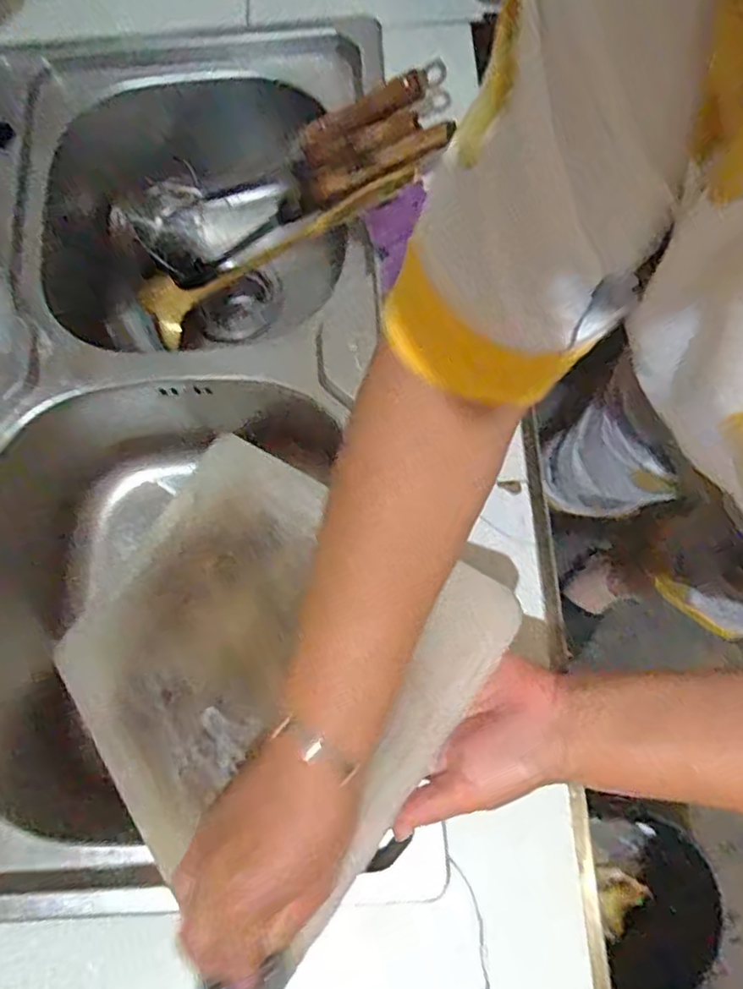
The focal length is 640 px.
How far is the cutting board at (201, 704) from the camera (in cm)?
49.4
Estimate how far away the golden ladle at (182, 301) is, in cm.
59.2
